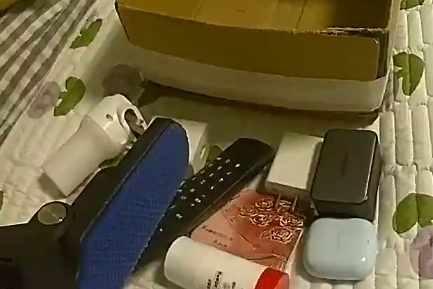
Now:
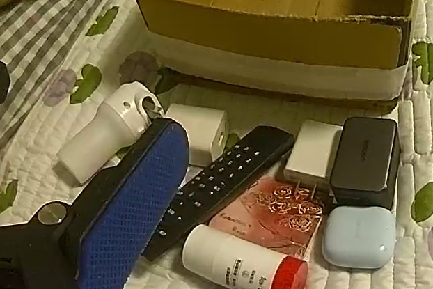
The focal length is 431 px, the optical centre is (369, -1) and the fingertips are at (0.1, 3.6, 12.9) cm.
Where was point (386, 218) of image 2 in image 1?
[367, 230]
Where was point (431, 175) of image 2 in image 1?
[413, 187]
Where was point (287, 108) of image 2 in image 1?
[268, 120]
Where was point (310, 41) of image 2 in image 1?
[290, 53]
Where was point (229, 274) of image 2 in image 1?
[210, 286]
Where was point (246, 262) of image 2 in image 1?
[227, 274]
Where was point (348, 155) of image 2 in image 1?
[328, 167]
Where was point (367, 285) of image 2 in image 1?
out of view
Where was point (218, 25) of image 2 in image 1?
[200, 38]
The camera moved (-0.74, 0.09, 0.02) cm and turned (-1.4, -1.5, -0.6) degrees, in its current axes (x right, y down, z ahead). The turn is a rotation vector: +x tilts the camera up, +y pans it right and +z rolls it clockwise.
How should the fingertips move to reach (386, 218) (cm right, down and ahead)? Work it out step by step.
Match in image 1: (367, 230)
Lens distortion: too large to triangulate
Depth ≈ 26.3 cm
Right of the camera ≈ 1.1 cm
Down from the camera ≈ 14.7 cm
Offset = (right, down, depth) - fingertips = (1.1, 14.7, 26.3) - (0.1, 3.6, 12.9) = (1.0, 11.1, 13.4) cm
If I closed now, would that point be between the fingertips? no
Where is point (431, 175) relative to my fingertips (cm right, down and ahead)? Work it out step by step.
Match in image 1: (413, 187)
Lens distortion: too large to triangulate
Depth ≈ 30.2 cm
Right of the camera ≈ 4.7 cm
Down from the camera ≈ 13.2 cm
Offset = (right, down, depth) - fingertips = (4.7, 13.2, 30.2) - (0.1, 3.6, 12.9) = (4.6, 9.6, 17.3) cm
If I closed now, would that point be between the fingertips? no
